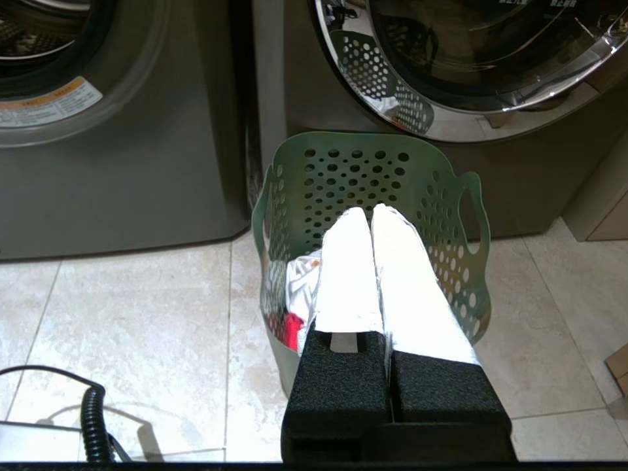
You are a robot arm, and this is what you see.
Who's farther from the camera here, the surface at (624, 216) or the basket at (371, 176)? -> The surface at (624, 216) is the more distant one.
Who's farther from the camera here, the surface at (600, 256) or the surface at (553, 148)? -> The surface at (600, 256) is the more distant one.
Who's farther from the camera here, the surface at (133, 21) or the surface at (188, 387)? -> The surface at (188, 387) is the more distant one.
What's the z-distance of the clothes at (300, 294) from the camera in inches? -> I'd estimate 28 in.
Tell me the distance from the viewpoint to the surface at (295, 331). I need it in inches. -> That's 26 in.
Is the surface at (176, 106) less than 40 in away from where the picture was taken? -> Yes
